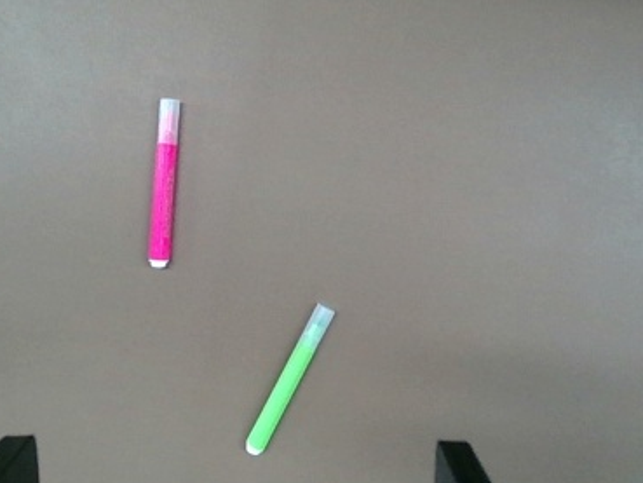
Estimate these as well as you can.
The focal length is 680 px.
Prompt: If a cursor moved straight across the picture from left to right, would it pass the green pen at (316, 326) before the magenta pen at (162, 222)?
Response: No

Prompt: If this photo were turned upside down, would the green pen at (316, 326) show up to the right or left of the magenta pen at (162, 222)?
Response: Left

